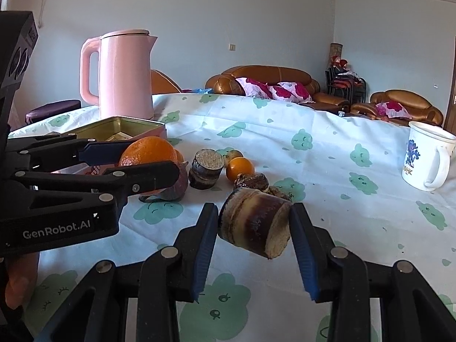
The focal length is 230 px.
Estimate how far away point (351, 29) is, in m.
3.82
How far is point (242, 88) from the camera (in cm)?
262.6
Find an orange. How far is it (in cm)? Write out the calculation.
Pixel: (240, 165)
Opposite edges: (226, 173), (250, 162)
Size in the image = √((250 − 226)² + (173 − 162)²) = 26 px
Real size ≈ 3.4 cm
Depth = focal length × real size / size in the image = 230 × 3.4 / 26 = 30.1 cm
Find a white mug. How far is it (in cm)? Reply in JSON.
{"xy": [430, 145], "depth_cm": 26.4}
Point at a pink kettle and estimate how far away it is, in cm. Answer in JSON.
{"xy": [125, 93], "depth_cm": 43.1}
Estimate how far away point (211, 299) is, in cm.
13.3
